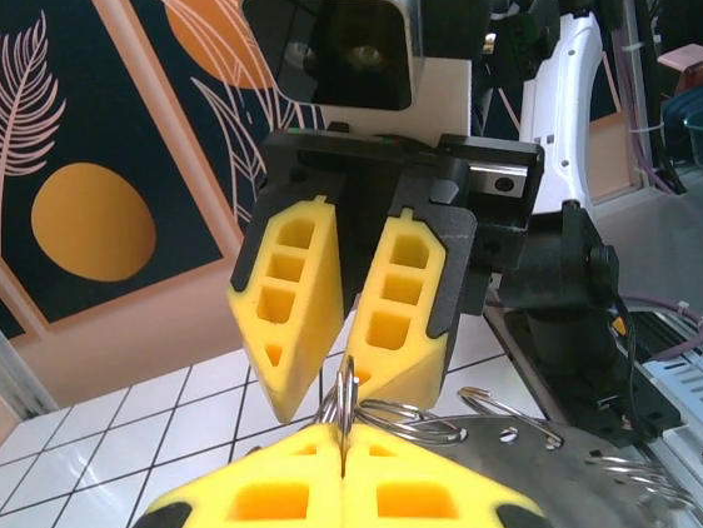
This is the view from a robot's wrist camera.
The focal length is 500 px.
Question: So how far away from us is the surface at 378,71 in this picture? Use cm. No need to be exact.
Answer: The camera is 13 cm from the surface at 378,71.

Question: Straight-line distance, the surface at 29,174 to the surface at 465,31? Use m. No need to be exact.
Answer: That's roughly 0.73 m.

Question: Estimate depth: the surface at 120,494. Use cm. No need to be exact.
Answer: Estimated at 51 cm.

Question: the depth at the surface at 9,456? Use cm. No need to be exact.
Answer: I'd estimate 66 cm.

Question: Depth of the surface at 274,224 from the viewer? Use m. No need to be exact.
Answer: It's about 0.15 m away.

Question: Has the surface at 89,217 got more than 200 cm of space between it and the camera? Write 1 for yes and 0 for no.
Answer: 0

